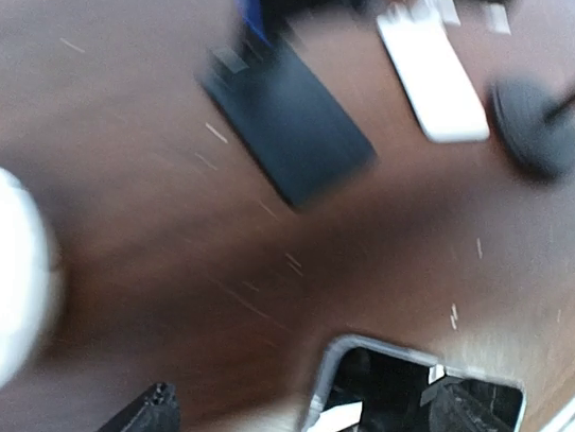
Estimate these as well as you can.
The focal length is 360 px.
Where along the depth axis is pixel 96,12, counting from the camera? 25.1 centimetres.
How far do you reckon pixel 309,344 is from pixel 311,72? approx 18.5 centimetres
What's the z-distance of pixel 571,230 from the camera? Close to 25.1 centimetres.
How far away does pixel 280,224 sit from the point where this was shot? Its depth is about 21.4 centimetres.
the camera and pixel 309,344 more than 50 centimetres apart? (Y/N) N
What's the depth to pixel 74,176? Its depth is about 20.4 centimetres.
